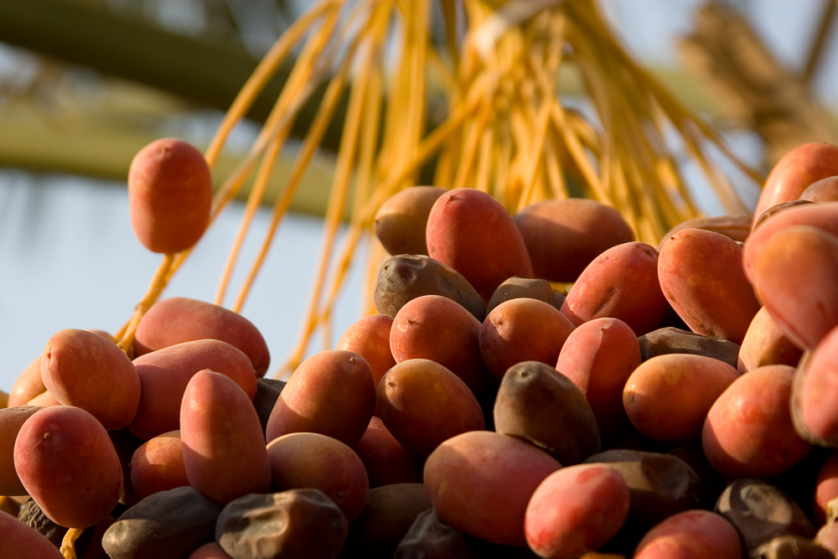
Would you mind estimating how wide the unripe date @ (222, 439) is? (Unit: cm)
roughly 2.1 cm

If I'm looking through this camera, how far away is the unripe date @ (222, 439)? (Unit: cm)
roughly 33.8 cm

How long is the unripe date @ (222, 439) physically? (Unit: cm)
roughly 3.5 cm

